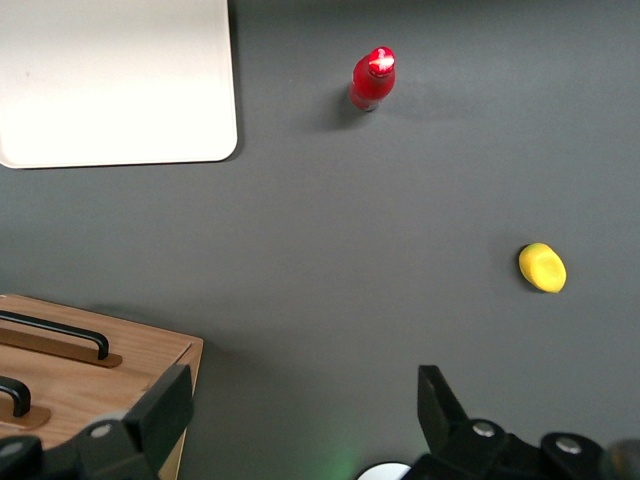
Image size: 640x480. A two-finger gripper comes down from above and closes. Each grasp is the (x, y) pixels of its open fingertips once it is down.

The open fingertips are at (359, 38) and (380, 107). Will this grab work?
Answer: Yes

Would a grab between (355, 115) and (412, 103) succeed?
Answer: No

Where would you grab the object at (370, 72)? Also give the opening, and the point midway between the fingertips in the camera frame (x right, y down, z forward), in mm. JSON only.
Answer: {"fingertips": [[356, 47], [394, 96]], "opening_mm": 67, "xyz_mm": [57, -189, 430]}

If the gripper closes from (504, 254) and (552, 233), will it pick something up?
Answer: No

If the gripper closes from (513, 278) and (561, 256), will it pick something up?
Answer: Yes

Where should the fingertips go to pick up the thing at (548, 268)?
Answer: [[533, 240], [540, 290]]

